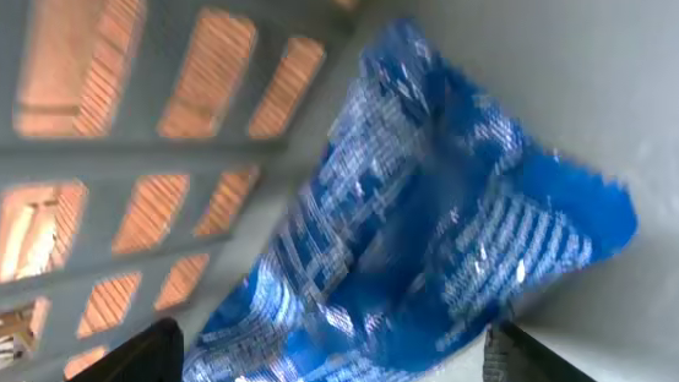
The camera sees the spot at pixel (x=624, y=316) at a depth of 94 millimeters.
The camera sees the spot at pixel (x=14, y=311) at a depth of 82 millimeters.
The camera sees the crinkled blue packet at pixel (x=427, y=224) at a depth of 92 millimeters.
